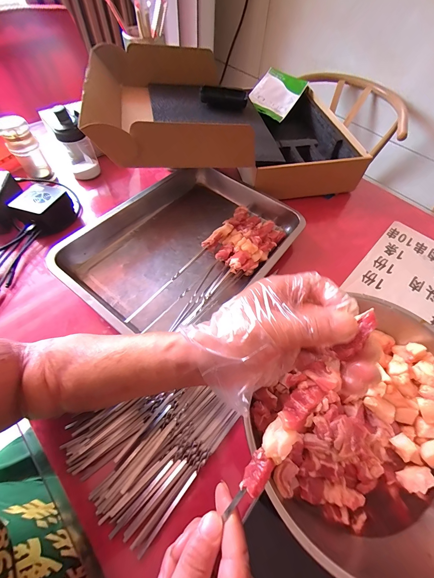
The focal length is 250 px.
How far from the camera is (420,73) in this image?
3.284 feet

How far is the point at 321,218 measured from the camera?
545mm

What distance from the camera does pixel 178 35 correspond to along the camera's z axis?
1020mm

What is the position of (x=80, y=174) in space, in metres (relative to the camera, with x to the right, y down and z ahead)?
(-0.296, -0.250, 0.543)

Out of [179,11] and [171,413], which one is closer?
[171,413]

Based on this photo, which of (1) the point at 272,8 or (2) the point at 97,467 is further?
(1) the point at 272,8

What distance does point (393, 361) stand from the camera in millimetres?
318

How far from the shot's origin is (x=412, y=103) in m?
1.052

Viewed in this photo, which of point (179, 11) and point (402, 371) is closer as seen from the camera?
point (402, 371)

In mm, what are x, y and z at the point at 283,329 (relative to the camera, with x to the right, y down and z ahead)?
(50, 30, 187)

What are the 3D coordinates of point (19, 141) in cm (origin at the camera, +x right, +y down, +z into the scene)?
(-37.3, -28.0, 47.1)

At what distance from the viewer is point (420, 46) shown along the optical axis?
0.966 metres

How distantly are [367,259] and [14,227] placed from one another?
678 mm

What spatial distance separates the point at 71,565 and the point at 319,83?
61.39 inches

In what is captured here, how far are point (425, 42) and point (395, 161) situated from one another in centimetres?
40.9

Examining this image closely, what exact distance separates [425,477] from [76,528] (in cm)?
43.6

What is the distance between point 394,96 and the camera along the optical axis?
1010 millimetres

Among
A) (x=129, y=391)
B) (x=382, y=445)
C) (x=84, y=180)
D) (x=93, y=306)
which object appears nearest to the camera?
(x=129, y=391)

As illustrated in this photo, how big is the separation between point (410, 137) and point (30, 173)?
1413 mm

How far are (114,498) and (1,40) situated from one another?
0.973 meters

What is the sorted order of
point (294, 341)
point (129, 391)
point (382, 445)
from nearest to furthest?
1. point (294, 341)
2. point (129, 391)
3. point (382, 445)

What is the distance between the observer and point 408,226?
550 mm

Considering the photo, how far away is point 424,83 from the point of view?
100.3cm
